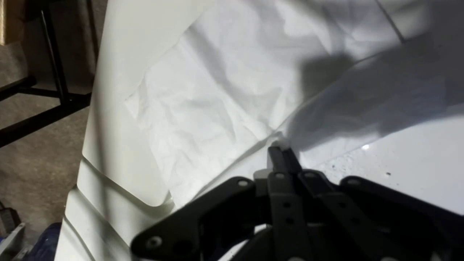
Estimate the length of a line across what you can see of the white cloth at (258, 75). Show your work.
Actual size ≈ 20.7 cm
Endpoints: (141, 129), (386, 18)
Apparent size = sqrt((386 - 141)^2 + (129 - 18)^2) = 269 px
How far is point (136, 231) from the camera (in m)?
0.306
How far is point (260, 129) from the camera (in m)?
0.195
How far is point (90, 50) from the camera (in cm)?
107.6
